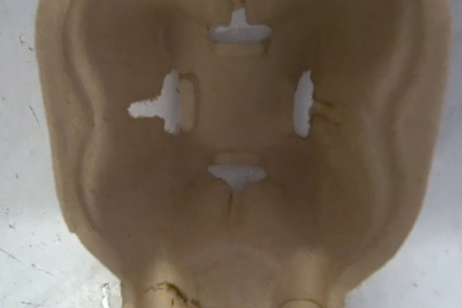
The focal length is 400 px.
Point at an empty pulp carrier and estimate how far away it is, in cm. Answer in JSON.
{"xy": [238, 124], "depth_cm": 15.2}
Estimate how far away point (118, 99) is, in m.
0.122
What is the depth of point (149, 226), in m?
0.134
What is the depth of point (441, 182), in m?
0.147
